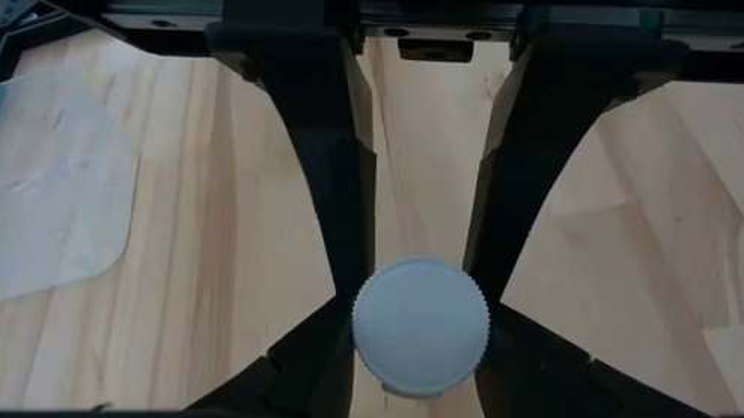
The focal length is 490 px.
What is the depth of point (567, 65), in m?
0.10
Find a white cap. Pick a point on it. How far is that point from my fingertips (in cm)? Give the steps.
Where the fingertips would meet: at (420, 324), depth ≈ 11.0 cm
White cap: at (420, 311), depth ≈ 10.9 cm
Forward = object depth − fingertip depth = 10.9 − 11.0 = -0.1 cm
Right of the fingertips ≈ 0.0 cm
Down from the fingertips ≈ -0.3 cm
Total distance = √(forward² + right² + down²) = √((-0.1)² + 0.0² + (-0.3)²) = 0.3 cm
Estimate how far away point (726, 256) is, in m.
0.26
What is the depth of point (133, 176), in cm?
39.6
